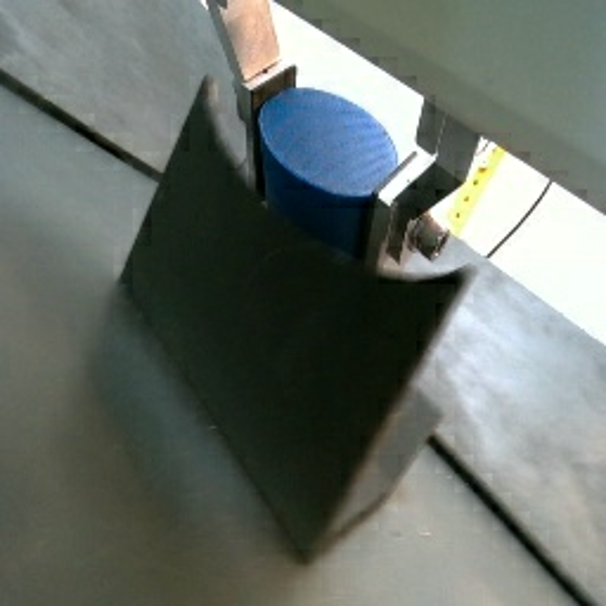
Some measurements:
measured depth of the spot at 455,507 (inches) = 8.8
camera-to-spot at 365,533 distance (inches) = 5.3
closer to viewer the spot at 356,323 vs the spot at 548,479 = spot at 356,323
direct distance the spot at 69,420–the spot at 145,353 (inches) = 1.7
